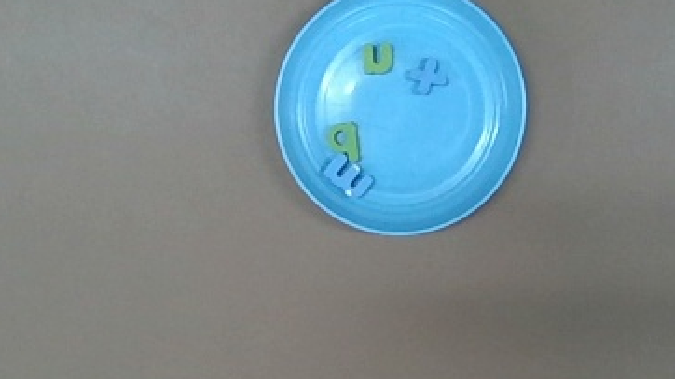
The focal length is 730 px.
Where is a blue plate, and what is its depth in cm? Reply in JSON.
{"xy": [399, 99], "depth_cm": 59.1}
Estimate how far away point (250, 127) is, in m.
0.602
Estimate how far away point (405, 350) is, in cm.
63.0
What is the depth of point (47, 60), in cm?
59.5
